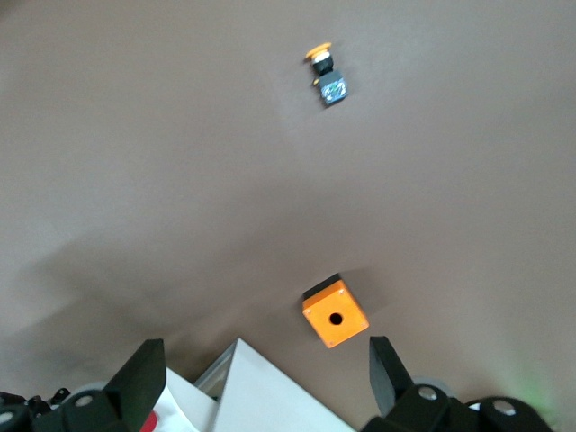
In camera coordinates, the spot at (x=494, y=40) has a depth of 488 millimeters.
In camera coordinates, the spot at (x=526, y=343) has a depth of 592 millimeters.
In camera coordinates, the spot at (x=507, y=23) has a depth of 482 millimeters.
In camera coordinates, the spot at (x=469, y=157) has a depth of 526 millimeters.
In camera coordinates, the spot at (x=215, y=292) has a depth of 592 millimeters.
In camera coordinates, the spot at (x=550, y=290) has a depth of 569 millimeters.
